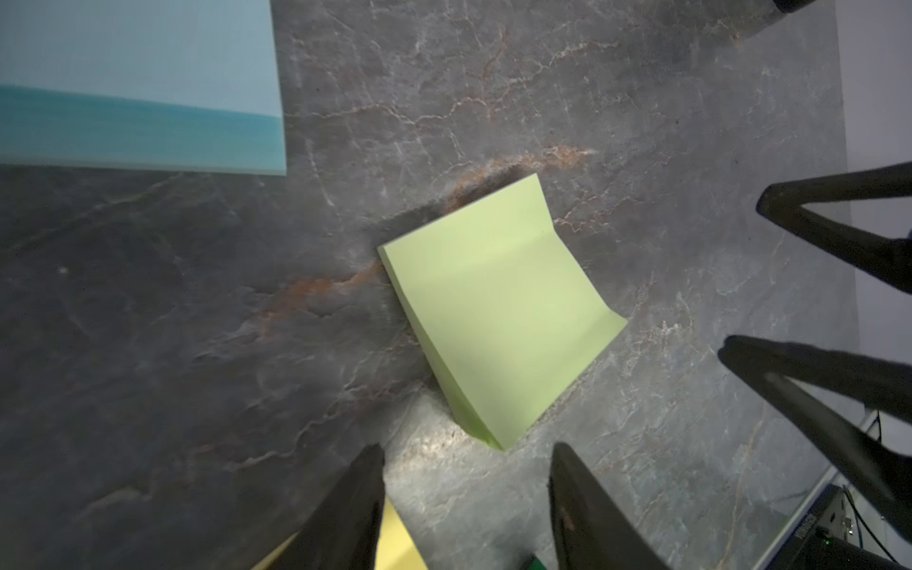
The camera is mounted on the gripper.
Query: Check: the green page seen at column 511, row 319 lies to the left of the end effector? Yes or no?
Result: No
Query: From the fingertips, how far forward (along the gripper axis) is the green page seen at column 511, row 319?
Result: 5.6 cm
